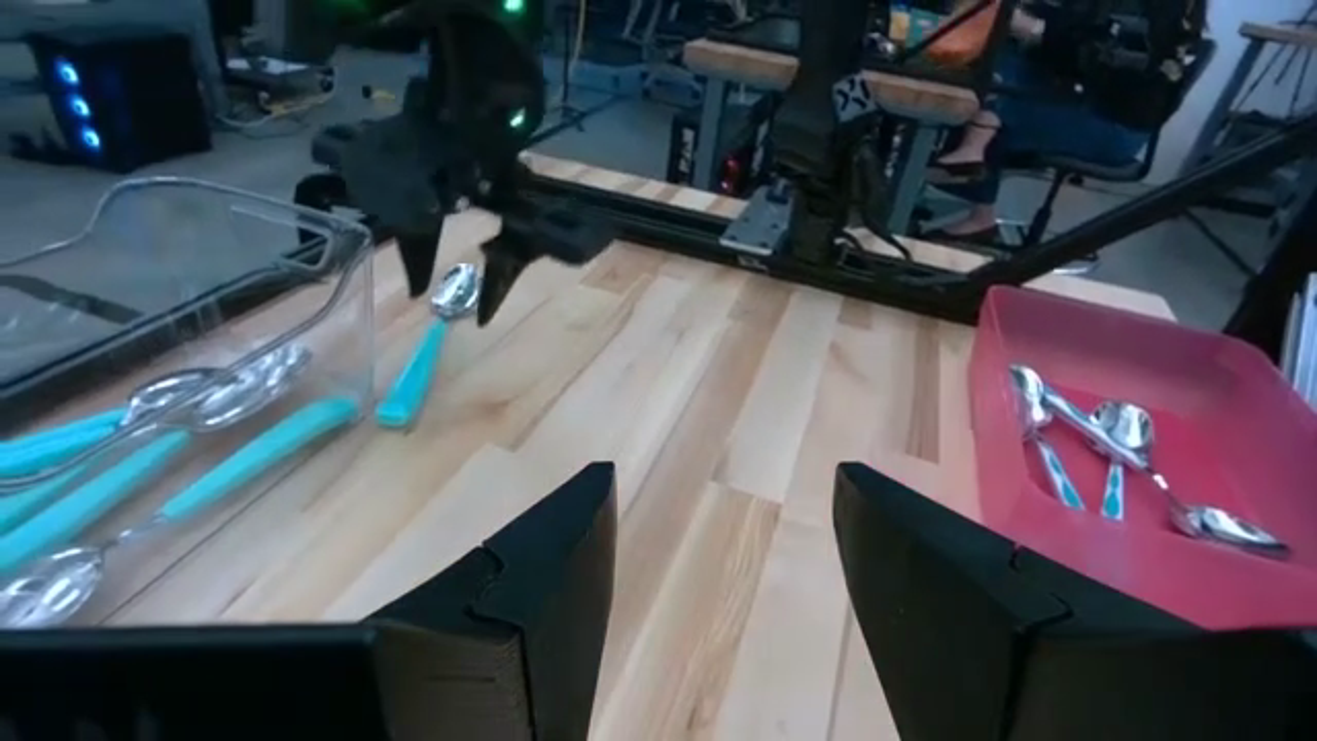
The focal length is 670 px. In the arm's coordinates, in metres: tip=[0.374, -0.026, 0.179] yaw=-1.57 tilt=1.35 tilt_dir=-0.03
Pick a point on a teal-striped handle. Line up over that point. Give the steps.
Teal-striped handle: at (326, 412)
Where the gripper would land: below the picture
Gap right in the picture ~ -0.182 m
Gap up in the picture ~ 0.223 m
Picture right, in the arm's axes = (cos(yaw), sin(yaw)) = (cos(-1.57), sin(-1.57)) = (0.001, -1.000)
Picture up, in the arm's axes = (-sin(yaw), cos(yaw)) = (1.000, 0.001)
Move = gap right * picture right + gap up * picture up = -0.182 * (0.001, -1.000) + 0.223 * (1.000, 0.001) = (0.223, 0.182) m
New position = tip + move = (0.374, -0.026) + (0.223, 0.182) = (0.597, 0.156) m
Length of the move = sqrt(0.223**2 + 0.182**2) = 0.288 m
Already lined up (within 0.02 m)? 0.288 >= 0.02, so no
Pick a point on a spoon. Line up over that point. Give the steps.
Spoon: at (455, 299)
Where the gripper would land: below the picture
Gap right in the picture ~ -0.149 m
Gap up in the picture ~ 0.374 m
Picture right, in the arm's axes = (cos(yaw), sin(yaw)) = (cos(-1.57), sin(-1.57)) = (0.001, -1.000)
Picture up, in the arm's axes = (-sin(yaw), cos(yaw)) = (1.000, 0.001)
Move = gap right * picture right + gap up * picture up = -0.149 * (0.001, -1.000) + 0.374 * (1.000, 0.001) = (0.374, 0.149) m
New position = tip + move = (0.374, -0.026) + (0.374, 0.149) = (0.748, 0.123) m
Length of the move = sqrt(0.374**2 + 0.149**2) = 0.403 m
Already lined up (within 0.02 m)? 0.403 >= 0.02, so no
